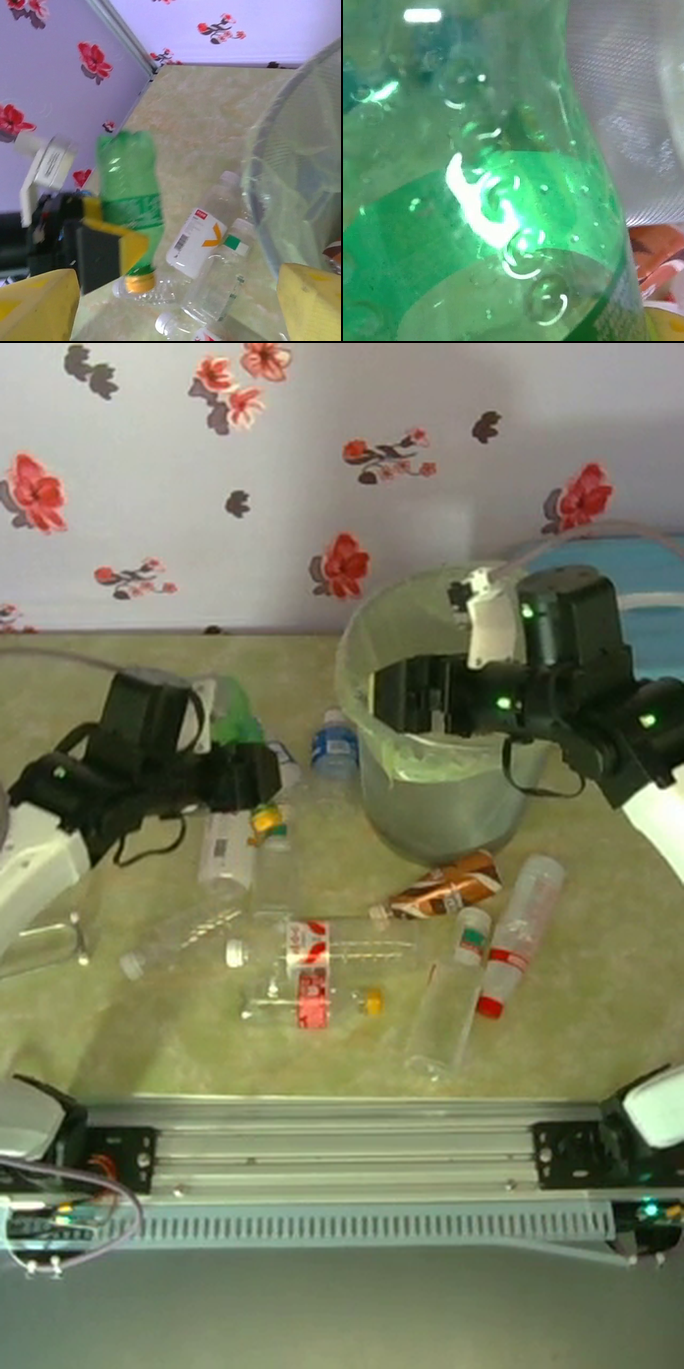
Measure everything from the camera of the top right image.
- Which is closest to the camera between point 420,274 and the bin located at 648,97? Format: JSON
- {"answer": "point 420,274"}
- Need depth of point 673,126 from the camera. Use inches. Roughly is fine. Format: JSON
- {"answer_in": 8}
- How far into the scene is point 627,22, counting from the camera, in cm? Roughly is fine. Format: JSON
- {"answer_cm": 21}
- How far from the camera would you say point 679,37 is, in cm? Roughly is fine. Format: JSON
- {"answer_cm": 18}
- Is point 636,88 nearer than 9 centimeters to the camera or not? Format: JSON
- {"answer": false}
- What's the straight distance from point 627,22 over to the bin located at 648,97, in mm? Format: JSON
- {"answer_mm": 41}
